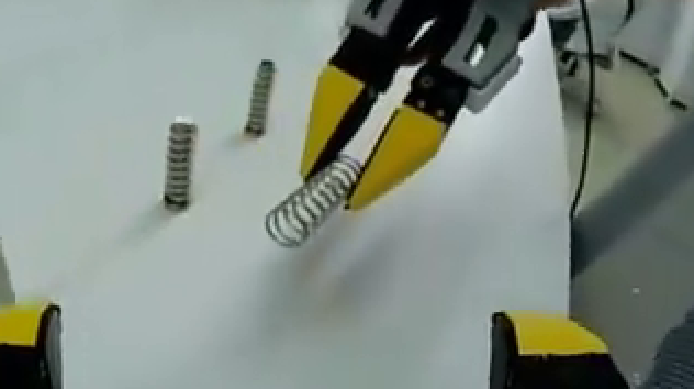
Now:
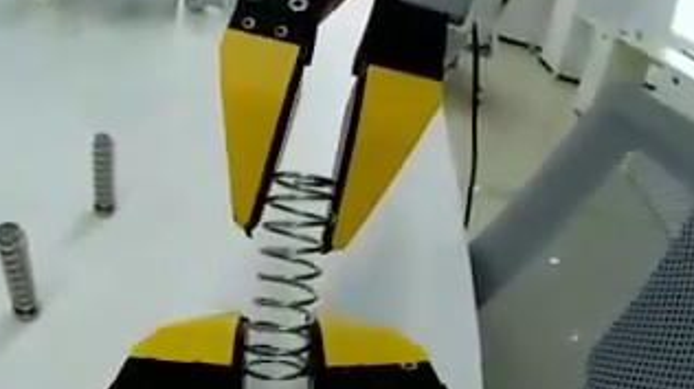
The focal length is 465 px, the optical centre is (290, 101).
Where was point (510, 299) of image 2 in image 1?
[600, 274]
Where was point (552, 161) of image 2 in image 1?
[655, 148]
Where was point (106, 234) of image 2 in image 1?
[254, 152]
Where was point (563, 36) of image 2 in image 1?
[682, 59]
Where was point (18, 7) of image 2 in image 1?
out of view
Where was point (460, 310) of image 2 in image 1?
[557, 267]
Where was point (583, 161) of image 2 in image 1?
[682, 151]
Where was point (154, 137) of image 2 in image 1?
[301, 80]
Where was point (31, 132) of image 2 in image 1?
[186, 62]
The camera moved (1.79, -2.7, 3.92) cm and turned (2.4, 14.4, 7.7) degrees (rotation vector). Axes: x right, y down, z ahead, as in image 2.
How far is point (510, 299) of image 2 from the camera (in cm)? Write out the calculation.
Same point in image 1: (600, 274)
Lens distortion: too large to triangulate
Estimated depth ~ 28.8 cm
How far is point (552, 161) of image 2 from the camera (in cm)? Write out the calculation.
Same point in image 1: (655, 148)
Lens distortion: too large to triangulate
Estimated depth ~ 29.5 cm
